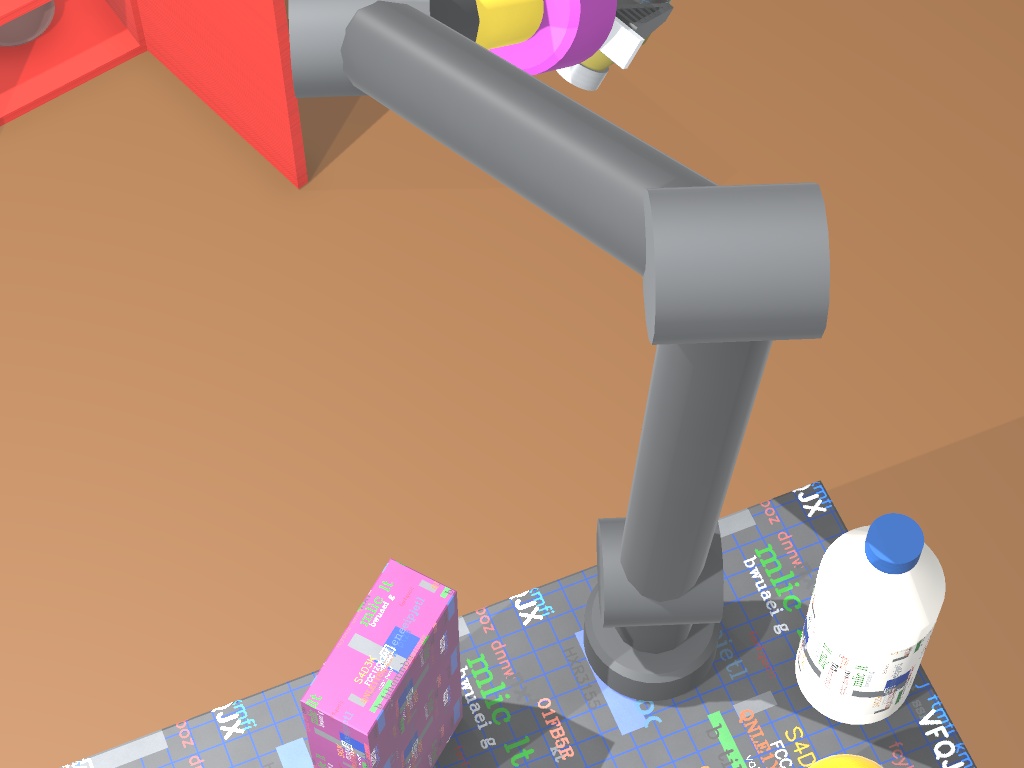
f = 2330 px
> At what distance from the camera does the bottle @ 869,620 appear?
The depth is 4.1 feet.
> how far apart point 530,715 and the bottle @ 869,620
The distance is about 0.7 feet.
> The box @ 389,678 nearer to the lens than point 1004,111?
yes
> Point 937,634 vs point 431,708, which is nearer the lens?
point 431,708
